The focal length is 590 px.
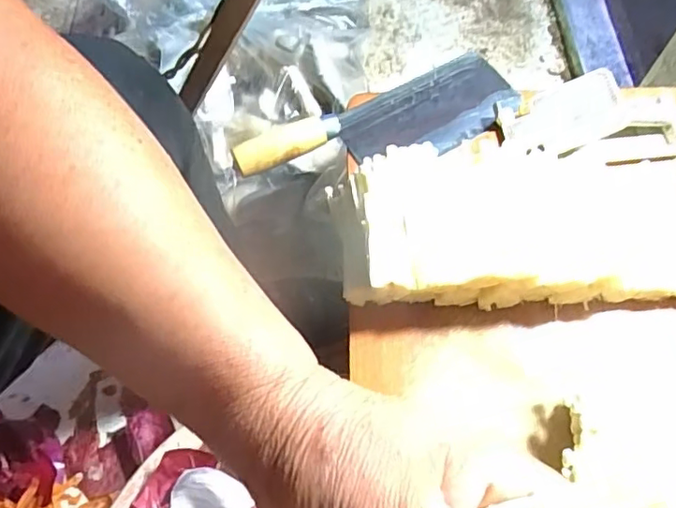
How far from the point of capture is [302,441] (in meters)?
0.193

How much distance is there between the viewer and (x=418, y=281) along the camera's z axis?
0.408 m

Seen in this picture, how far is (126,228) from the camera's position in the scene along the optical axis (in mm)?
205

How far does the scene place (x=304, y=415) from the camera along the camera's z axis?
19.8 cm

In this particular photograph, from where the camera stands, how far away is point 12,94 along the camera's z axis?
19.9cm

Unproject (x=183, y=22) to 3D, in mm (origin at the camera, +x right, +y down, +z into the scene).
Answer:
(-183, -273, 690)

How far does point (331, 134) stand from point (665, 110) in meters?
0.290

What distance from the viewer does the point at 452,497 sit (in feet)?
0.610

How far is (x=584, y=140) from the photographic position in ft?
1.560

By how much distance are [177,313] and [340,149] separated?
489mm

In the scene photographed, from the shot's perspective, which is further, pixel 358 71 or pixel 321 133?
pixel 358 71

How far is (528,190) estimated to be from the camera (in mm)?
442

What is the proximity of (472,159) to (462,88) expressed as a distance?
14.1cm

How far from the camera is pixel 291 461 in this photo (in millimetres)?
191

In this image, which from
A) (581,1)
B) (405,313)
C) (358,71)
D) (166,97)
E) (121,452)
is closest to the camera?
(166,97)

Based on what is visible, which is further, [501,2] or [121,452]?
[501,2]

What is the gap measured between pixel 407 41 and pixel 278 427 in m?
0.868

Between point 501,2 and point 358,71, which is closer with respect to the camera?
point 358,71

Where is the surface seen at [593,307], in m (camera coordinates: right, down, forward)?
(0.196, 0.041, 0.449)

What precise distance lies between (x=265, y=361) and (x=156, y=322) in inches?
1.58

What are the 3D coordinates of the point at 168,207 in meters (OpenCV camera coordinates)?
(-0.063, -0.017, 0.218)

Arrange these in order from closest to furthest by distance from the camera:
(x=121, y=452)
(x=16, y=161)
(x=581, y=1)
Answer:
(x=16, y=161), (x=121, y=452), (x=581, y=1)

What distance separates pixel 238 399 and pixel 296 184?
1.654ft
